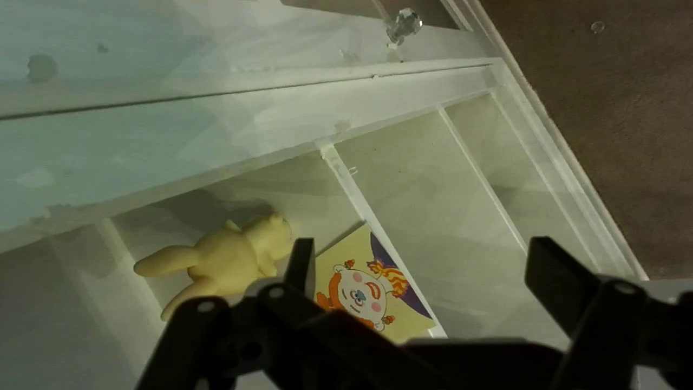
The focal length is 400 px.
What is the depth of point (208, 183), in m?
0.24
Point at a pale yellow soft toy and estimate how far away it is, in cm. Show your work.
Pixel: (231, 258)
Edge pixels: (206, 234), (231, 294)
Size in pixels = √((231 − 206)² + (294 − 234)²) = 65 px
Physical size ≈ 5.5 cm
Depth = focal length × physical size / size in pixels = 400 × 5.5 / 65 = 33.8 cm
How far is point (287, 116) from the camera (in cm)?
28.5
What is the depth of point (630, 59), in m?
0.74
